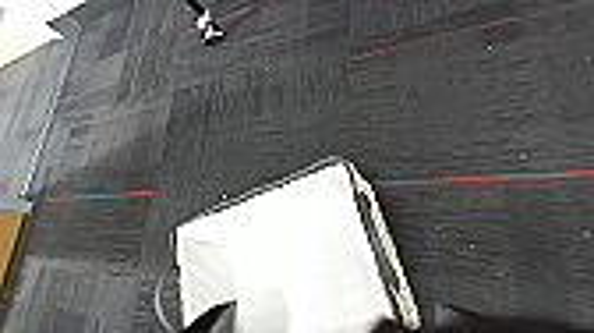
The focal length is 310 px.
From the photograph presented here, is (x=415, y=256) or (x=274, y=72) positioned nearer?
(x=415, y=256)

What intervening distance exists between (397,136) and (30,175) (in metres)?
1.550

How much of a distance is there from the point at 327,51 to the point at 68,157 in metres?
1.137

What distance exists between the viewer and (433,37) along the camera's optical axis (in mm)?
687

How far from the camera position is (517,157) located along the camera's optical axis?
544 millimetres

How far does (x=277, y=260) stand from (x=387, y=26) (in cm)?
61.2

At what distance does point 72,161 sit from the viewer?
1248 mm

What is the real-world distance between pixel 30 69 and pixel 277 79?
1.766 metres

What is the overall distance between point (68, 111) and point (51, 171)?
287 millimetres

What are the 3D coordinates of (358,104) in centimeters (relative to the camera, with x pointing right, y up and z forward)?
(16.5, 15.1, 72.3)

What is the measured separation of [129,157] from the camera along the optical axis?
107.6 cm

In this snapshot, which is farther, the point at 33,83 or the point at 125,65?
the point at 33,83

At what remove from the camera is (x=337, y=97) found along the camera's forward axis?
0.755m

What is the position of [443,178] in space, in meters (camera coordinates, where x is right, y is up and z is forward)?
(0.298, -0.019, 0.590)

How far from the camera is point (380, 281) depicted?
430mm

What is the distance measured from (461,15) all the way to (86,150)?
1.330m

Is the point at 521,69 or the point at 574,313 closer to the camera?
the point at 574,313

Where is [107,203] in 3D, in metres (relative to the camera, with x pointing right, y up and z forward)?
(-0.618, -0.118, 1.054)

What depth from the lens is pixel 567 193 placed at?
0.498 meters

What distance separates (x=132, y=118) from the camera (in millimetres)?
1139

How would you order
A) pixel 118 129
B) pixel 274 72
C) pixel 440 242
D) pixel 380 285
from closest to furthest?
pixel 380 285 → pixel 440 242 → pixel 274 72 → pixel 118 129

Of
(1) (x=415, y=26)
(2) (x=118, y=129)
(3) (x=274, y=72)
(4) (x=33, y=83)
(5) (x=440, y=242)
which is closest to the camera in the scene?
(5) (x=440, y=242)

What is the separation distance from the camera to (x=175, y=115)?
102.9 centimetres
